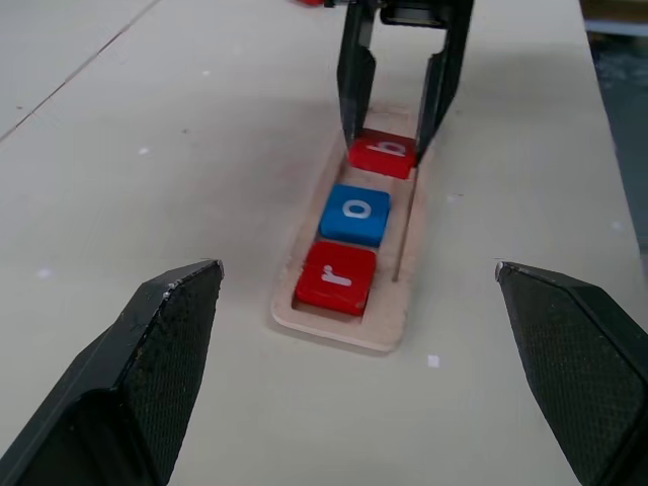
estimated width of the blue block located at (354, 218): 30 mm
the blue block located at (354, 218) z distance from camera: 193 mm
